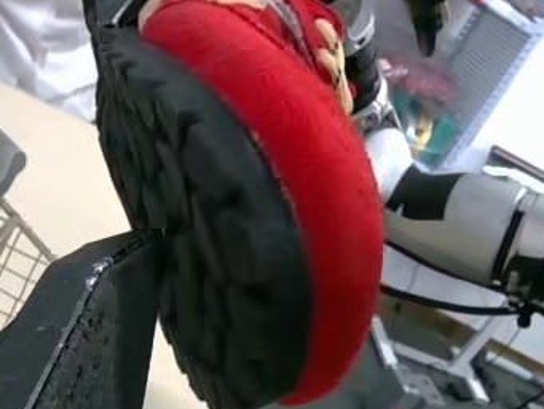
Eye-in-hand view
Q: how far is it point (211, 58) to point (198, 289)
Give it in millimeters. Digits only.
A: 37
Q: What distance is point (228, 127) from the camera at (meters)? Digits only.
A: 0.091
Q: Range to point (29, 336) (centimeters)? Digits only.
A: 6.8
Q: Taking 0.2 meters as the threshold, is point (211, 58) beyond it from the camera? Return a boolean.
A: False
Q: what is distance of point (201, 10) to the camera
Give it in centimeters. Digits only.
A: 11.2
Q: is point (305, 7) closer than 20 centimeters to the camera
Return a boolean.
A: True
